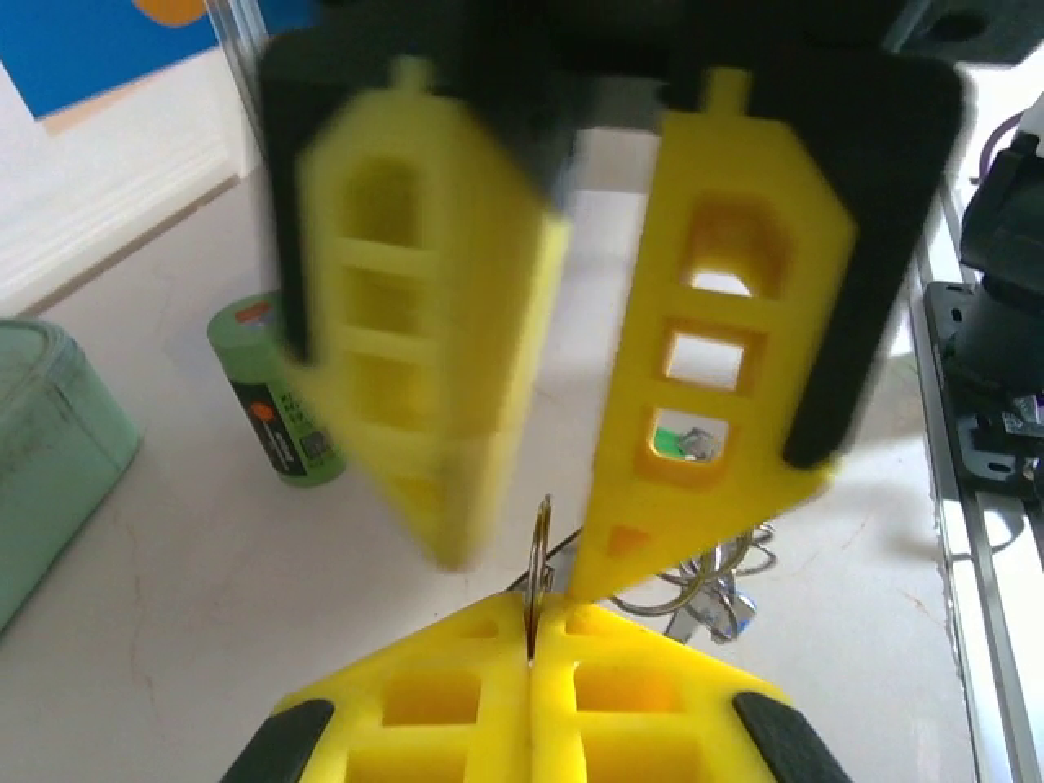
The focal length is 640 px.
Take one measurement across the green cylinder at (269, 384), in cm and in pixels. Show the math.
Physical size ~ 11.3 cm
Opposite edges: (235, 301), (310, 484)
Size in pixels = sqrt((310 - 235)**2 + (484 - 301)**2) = 198 px
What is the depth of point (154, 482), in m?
0.398
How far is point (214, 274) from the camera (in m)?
0.595
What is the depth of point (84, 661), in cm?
31.0
